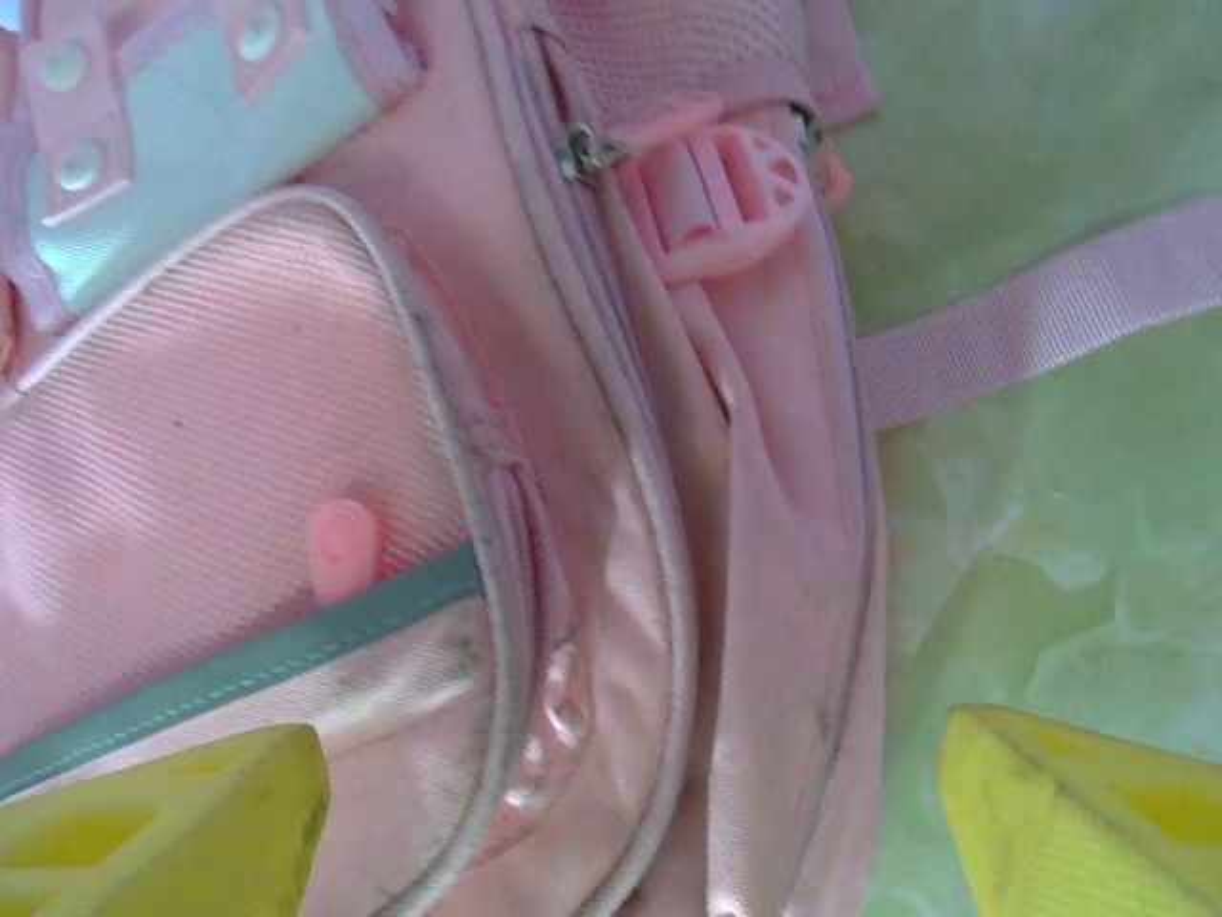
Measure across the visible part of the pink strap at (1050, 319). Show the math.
Real size: about 2.6 cm
Edge pixels: (1032, 269), (1066, 362)
Size in pixels = sqrt((1066 - 1032)^2 + (362 - 269)^2) = 99 px
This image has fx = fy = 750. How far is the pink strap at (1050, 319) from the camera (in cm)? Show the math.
Depth = focal length * real size / size in pixels = 750 * 2.6 / 99 = 19.7 cm
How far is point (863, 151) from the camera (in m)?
0.212
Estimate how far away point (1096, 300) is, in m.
0.182
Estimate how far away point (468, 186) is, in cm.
15.6
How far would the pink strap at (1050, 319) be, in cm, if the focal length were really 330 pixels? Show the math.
Depth = focal length * real size / size in pixels = 330 * 2.6 / 99 = 8.7 cm
